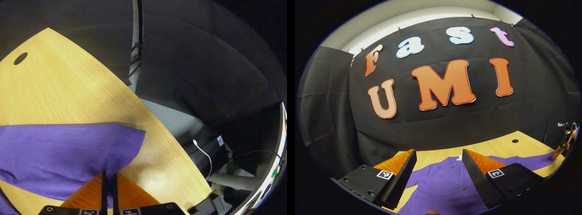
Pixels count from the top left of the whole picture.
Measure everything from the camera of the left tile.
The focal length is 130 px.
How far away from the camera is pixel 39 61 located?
7.70 inches

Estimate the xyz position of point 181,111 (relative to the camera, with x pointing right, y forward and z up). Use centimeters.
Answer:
(27.8, 90.8, -2.8)

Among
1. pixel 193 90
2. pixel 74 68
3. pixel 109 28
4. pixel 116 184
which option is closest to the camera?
pixel 116 184

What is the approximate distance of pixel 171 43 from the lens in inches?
20.51

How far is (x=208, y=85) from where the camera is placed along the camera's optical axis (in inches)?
23.50

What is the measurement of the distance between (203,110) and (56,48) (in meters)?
0.829

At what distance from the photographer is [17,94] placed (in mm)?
160

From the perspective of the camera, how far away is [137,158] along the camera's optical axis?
5.87 inches

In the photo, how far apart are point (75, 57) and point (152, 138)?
214 millimetres

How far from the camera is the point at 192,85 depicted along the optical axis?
2.259 feet

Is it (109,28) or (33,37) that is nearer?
(33,37)

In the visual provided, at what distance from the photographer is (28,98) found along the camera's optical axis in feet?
0.521

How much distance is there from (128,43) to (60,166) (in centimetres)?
65.3

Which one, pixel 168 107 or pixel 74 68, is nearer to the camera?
pixel 74 68

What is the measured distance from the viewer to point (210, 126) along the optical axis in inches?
33.30

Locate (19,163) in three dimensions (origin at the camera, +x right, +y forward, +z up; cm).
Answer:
(-18.4, 10.4, -9.6)

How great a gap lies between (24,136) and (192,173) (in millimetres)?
265
